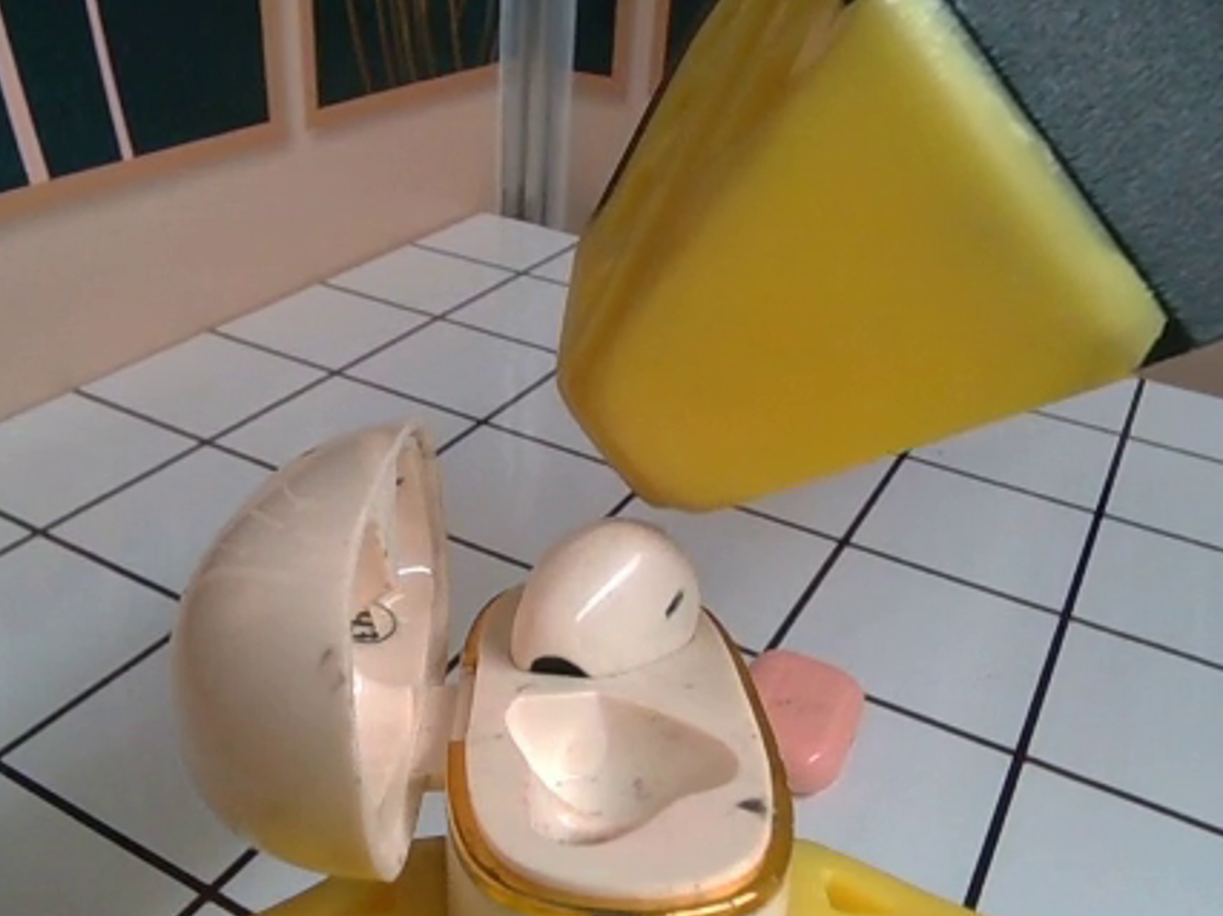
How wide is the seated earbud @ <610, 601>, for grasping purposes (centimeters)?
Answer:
~1.5 cm
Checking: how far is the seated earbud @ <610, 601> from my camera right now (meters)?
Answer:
~0.087 m
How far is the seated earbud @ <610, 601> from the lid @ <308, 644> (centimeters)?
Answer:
~3.1 cm
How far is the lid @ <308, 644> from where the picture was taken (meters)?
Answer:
~0.061 m
